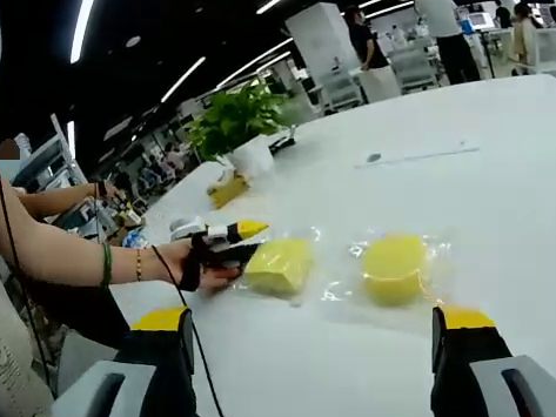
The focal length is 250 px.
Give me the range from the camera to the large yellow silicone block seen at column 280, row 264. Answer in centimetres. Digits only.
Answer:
33.2
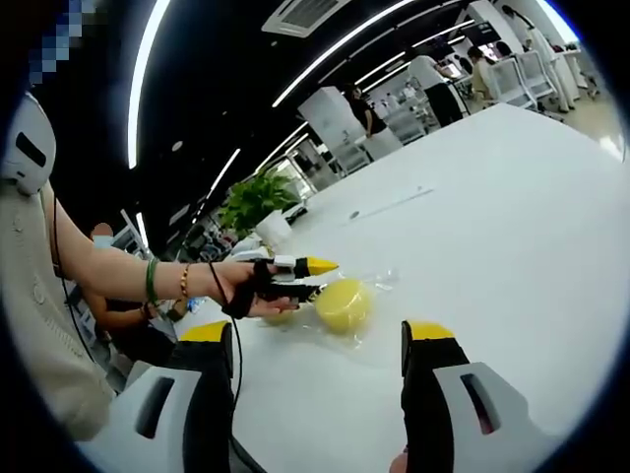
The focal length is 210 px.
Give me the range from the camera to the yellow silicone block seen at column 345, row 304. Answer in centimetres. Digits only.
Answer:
25.6
